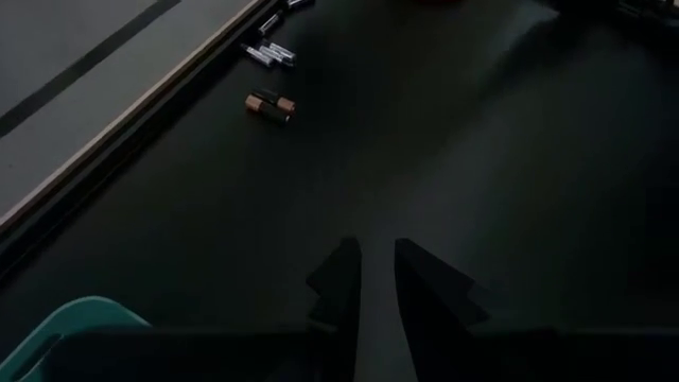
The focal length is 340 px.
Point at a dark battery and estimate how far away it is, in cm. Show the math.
Position in the image: (256, 104)
Edge pixels: (246, 100), (287, 120)
Size in the image = √((287 − 246)² + (120 − 100)²) = 46 px
True size ≈ 5.0 cm
Distance from the camera = focal length × true size / size in the image = 340 × 5.0 / 46 = 37.0 cm
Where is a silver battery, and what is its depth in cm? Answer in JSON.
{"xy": [260, 57], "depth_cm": 39.5}
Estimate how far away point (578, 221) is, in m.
0.364
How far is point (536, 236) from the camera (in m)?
0.351
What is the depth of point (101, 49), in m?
1.405
